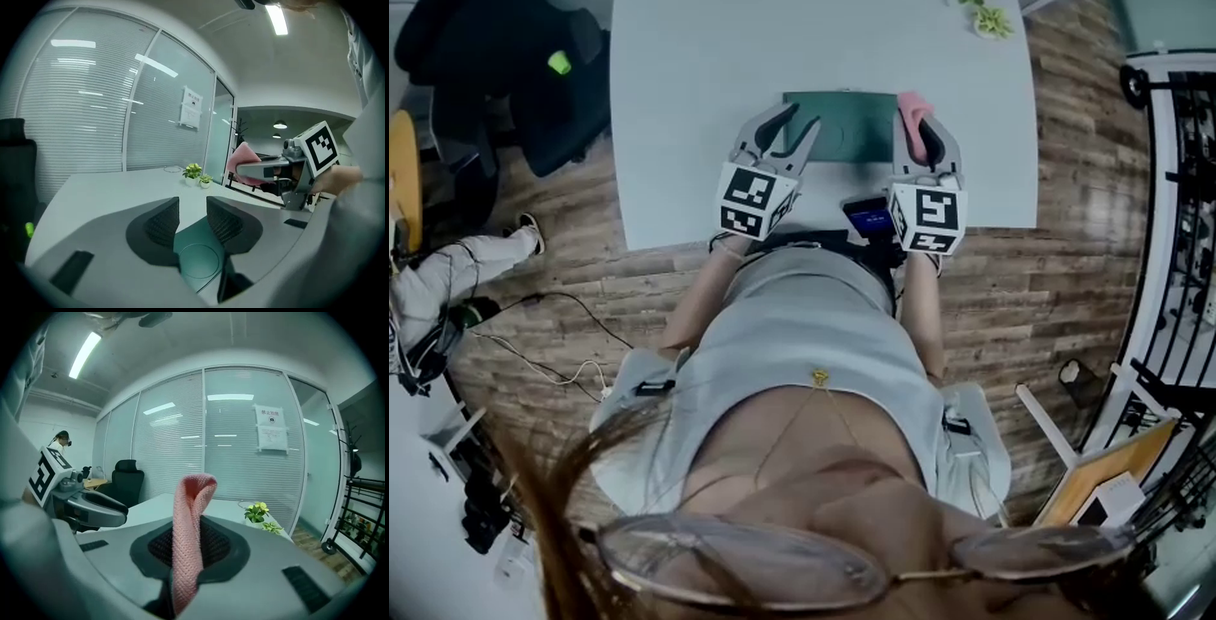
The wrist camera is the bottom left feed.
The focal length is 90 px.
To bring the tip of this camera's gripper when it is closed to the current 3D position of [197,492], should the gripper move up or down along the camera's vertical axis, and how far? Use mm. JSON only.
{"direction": "up", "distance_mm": 26}

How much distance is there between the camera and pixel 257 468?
2.393ft

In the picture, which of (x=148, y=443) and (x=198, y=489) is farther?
(x=148, y=443)

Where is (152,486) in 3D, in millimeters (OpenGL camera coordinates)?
(-497, -219, -1072)

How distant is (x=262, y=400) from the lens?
2.174 feet

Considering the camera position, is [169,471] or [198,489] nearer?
[198,489]

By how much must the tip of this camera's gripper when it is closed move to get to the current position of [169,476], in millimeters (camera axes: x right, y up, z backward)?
(-251, -36, -891)

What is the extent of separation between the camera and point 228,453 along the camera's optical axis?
0.81m

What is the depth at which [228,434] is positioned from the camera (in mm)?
798

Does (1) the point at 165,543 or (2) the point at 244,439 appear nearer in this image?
(1) the point at 165,543

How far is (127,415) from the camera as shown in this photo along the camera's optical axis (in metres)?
1.22

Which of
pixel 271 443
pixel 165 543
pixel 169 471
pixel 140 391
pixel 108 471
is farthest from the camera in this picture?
pixel 108 471

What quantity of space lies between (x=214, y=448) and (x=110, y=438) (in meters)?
1.98

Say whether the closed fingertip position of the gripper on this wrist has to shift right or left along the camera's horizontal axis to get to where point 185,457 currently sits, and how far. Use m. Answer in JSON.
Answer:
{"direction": "left", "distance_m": 0.064}

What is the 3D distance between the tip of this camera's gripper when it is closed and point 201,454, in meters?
0.81

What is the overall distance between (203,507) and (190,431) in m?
0.92

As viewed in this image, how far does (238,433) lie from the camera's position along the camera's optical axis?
768 millimetres

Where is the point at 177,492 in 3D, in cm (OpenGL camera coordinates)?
(-1.6, -2.6, -9.6)

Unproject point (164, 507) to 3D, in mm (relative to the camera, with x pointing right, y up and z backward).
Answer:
(-214, -295, -637)

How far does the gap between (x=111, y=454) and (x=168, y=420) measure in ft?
4.46

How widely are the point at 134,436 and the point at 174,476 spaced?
88.7 centimetres

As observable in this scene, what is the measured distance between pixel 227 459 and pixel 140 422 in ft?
4.06

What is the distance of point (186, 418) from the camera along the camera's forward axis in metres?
0.92

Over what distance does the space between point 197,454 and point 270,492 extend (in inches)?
31.95

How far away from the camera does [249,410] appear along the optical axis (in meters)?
0.72

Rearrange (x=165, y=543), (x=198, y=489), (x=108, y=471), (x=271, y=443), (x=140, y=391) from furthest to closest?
(x=108, y=471)
(x=140, y=391)
(x=271, y=443)
(x=198, y=489)
(x=165, y=543)

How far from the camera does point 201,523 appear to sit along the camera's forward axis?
0.08 meters
